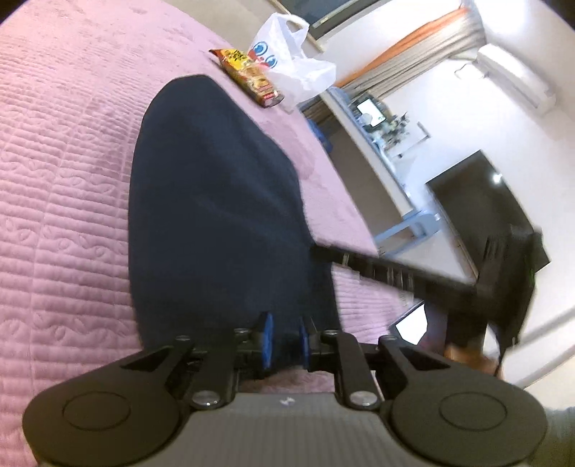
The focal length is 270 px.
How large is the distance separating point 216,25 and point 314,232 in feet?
5.705

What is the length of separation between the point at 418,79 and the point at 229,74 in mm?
2198

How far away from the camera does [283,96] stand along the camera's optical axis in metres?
0.731

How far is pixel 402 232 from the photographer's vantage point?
1.846 m

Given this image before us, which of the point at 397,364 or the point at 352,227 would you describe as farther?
the point at 352,227

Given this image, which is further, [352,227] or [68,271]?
[352,227]

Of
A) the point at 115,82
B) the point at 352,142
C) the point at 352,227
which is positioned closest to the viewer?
the point at 115,82

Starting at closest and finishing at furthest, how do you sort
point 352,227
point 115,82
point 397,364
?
point 397,364
point 115,82
point 352,227

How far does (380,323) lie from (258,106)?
0.634 meters

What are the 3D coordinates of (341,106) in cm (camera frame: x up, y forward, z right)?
(107.2, 174.5, 43.9)

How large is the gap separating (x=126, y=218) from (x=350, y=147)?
2.305 meters

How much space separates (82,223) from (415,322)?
68.2 cm

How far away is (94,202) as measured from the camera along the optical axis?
0.180 metres

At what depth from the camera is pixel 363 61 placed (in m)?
1.830

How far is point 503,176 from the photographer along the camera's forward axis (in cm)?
141.1

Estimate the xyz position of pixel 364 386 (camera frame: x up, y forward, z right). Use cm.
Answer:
(-3.6, 6.4, 2.2)

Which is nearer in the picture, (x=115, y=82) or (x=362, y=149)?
(x=115, y=82)

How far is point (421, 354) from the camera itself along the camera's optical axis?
0.081 m

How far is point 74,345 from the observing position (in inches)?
4.72

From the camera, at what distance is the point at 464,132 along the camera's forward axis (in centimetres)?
162.9

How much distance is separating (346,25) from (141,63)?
6.666 feet

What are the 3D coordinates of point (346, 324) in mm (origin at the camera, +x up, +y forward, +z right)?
(-112, 403, 100)

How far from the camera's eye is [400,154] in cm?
197.5
